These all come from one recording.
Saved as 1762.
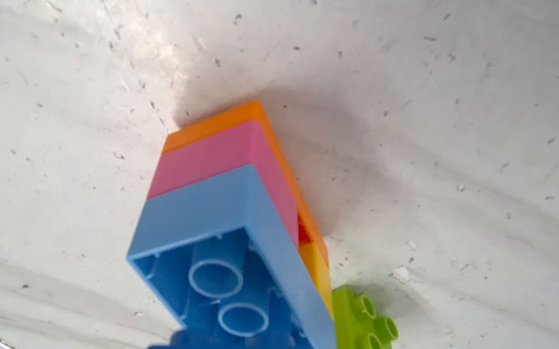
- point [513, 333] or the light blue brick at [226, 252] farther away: point [513, 333]
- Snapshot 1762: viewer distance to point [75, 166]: 5 inches
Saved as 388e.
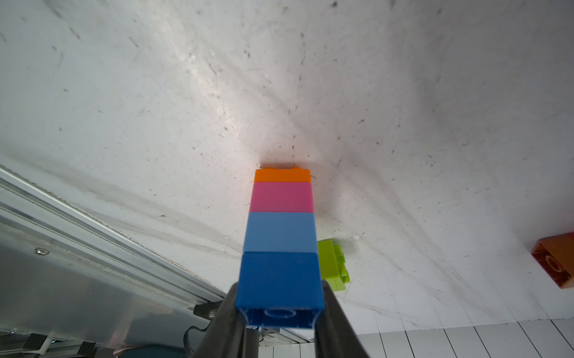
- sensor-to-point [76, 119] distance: 4 inches
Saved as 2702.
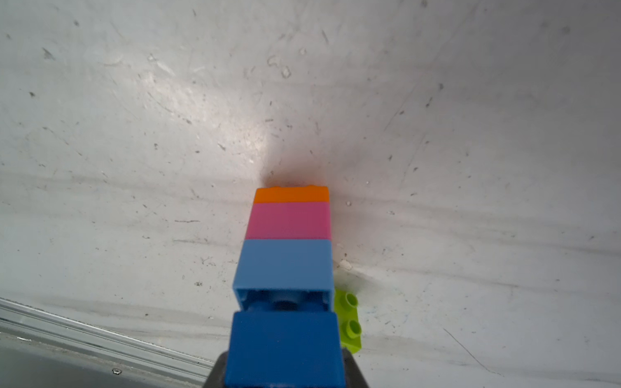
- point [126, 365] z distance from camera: 10 inches
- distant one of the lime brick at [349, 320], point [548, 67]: the lime brick at [349, 320]
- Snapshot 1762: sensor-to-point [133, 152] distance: 5 inches
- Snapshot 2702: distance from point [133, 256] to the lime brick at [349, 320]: 5 inches
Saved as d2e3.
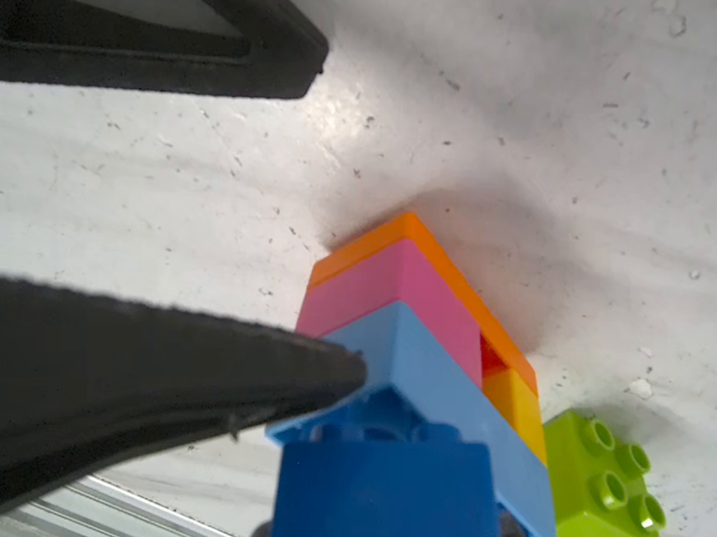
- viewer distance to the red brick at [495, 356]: 6 inches
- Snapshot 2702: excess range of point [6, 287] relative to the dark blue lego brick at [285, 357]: 4 inches
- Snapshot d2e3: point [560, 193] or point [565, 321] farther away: point [565, 321]
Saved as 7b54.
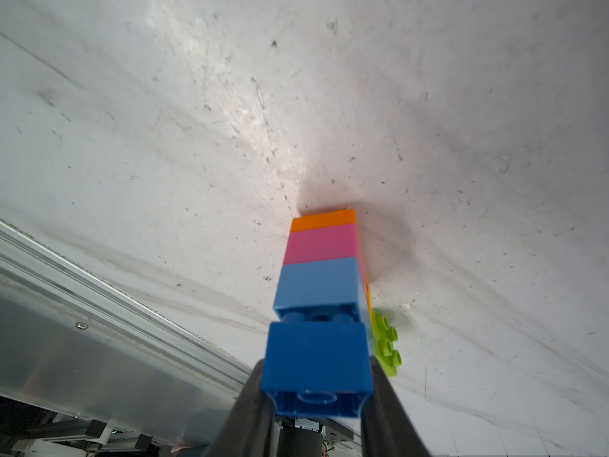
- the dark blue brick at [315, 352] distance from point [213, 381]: 11 inches
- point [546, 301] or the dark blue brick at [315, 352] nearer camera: the dark blue brick at [315, 352]
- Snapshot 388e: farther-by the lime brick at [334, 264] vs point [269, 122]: 3 inches
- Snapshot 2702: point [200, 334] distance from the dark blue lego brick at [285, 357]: 7 inches
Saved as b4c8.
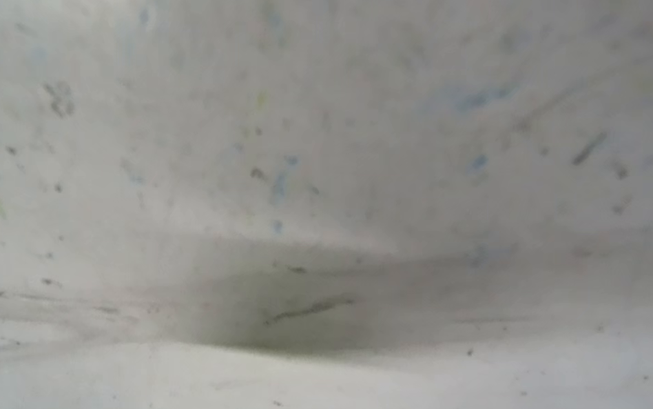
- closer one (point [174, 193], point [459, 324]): point [174, 193]
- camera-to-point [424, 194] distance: 3 inches
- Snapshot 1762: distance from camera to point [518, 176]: 5 inches
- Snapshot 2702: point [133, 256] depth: 6 inches
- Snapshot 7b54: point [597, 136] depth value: 5 inches
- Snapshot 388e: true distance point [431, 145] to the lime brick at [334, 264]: 4 inches
